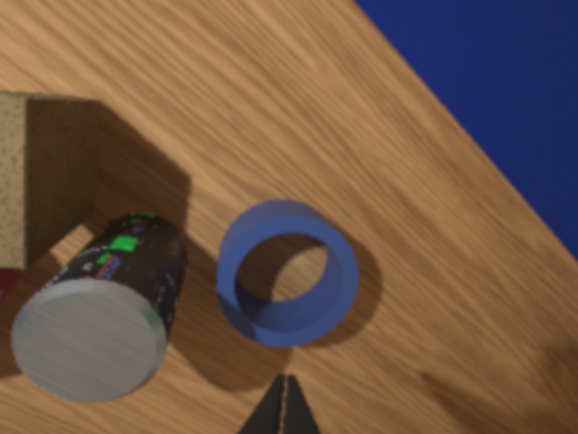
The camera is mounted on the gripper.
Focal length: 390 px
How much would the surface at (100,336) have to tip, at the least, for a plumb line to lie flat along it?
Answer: 90°.
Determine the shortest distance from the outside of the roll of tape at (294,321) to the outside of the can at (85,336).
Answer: 2 cm.
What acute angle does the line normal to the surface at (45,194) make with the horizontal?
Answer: 0°.
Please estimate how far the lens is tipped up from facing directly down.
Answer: 18°.
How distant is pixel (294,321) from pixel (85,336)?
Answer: 15 cm.
